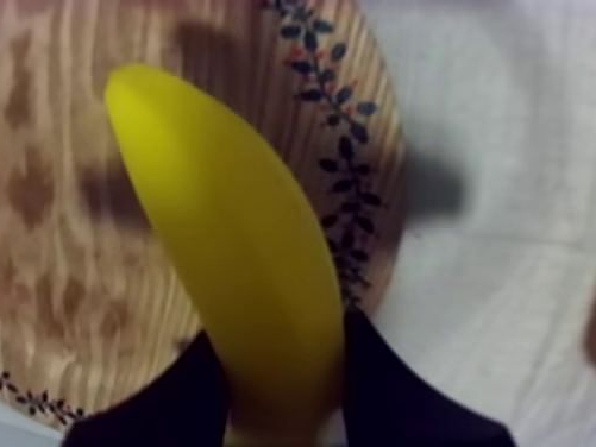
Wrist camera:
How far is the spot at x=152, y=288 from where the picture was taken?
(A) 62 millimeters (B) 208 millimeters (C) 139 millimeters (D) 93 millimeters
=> B
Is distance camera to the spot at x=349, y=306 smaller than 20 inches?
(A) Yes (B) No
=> A
